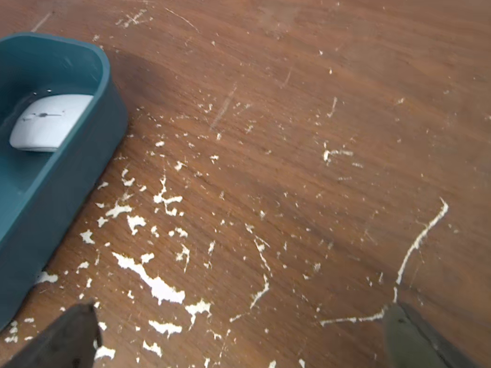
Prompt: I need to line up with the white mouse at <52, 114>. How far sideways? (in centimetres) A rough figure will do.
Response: 17 cm left, roughly.

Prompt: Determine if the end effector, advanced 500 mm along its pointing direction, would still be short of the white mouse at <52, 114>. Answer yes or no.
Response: no

